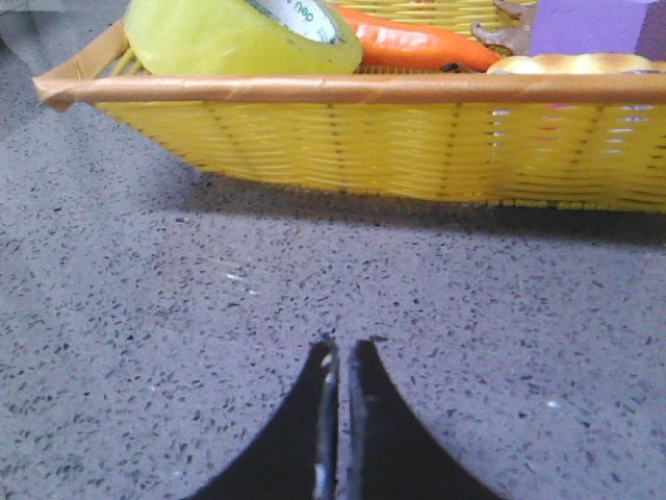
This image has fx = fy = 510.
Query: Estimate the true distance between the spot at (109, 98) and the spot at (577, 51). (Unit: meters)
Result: roughly 0.240 meters
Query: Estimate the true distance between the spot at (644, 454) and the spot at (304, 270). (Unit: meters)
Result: roughly 0.126 meters
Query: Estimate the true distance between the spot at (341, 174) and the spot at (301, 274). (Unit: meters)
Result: roughly 0.051 meters
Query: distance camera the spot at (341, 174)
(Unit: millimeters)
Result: Close to 226 millimeters.
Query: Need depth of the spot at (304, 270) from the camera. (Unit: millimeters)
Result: It's 205 millimeters away.
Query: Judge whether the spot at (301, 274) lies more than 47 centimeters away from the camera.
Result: no
